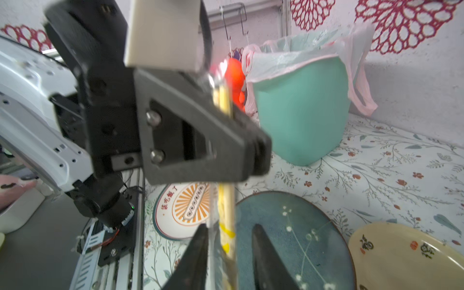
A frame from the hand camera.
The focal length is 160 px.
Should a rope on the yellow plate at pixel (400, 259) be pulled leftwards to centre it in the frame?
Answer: Yes.
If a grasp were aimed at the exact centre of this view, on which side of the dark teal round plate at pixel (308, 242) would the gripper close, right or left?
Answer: Left.
